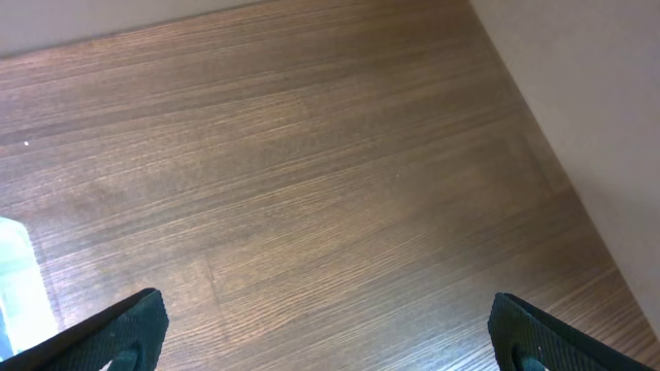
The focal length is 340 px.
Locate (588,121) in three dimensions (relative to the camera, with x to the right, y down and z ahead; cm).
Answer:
(33.7, -8.1, 42.7)

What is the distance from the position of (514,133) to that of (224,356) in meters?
0.466

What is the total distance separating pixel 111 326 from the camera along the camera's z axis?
2.84 inches

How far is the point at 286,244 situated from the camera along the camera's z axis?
37.5 cm

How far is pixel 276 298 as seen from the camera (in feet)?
1.177

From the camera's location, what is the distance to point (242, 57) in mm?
423

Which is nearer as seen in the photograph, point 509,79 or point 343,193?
point 343,193

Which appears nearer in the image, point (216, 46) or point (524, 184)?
point (216, 46)

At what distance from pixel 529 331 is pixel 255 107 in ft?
1.251

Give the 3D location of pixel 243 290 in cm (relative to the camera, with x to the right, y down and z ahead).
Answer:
(-8.8, 11.3, 35.5)

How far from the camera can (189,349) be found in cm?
33.1

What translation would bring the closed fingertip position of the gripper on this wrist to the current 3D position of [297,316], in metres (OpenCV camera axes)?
(-0.031, 0.108, 0.263)

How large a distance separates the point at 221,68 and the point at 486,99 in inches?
14.48

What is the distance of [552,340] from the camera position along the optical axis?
0.069 m

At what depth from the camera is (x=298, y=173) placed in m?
0.398

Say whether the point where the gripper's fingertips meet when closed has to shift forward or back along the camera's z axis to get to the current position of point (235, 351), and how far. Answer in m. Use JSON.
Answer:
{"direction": "forward", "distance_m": 0.243}

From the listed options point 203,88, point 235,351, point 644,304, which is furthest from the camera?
point 644,304

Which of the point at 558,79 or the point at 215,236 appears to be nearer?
the point at 215,236

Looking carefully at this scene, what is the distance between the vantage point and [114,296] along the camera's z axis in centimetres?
33.0

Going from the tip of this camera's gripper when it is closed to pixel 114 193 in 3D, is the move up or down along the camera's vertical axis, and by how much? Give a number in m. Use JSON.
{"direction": "up", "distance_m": 0.025}

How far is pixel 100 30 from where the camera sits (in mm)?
390

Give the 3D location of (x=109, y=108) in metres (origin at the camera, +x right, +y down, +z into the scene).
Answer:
(-0.246, -0.085, 0.375)

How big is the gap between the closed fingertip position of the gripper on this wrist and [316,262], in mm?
286

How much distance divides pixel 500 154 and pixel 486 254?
0.142 meters

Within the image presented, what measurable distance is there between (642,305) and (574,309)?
4.19 inches

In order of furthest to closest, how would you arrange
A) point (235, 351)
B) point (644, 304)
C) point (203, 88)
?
point (644, 304)
point (203, 88)
point (235, 351)

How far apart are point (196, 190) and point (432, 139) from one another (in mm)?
303
